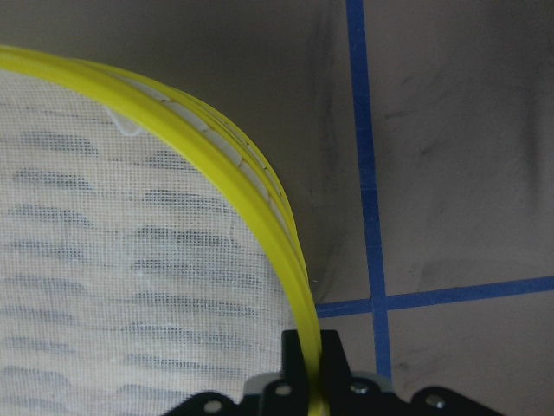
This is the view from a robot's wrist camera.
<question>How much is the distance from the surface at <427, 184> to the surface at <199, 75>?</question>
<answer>15.3 cm.</answer>
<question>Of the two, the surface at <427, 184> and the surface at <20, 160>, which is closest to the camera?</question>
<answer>The surface at <20, 160>.</answer>
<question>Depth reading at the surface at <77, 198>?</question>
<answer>16.2 cm.</answer>
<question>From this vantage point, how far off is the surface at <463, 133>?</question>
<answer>24.3 cm.</answer>
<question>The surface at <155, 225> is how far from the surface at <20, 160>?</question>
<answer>5.8 cm.</answer>
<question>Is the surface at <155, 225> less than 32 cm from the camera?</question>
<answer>Yes.</answer>
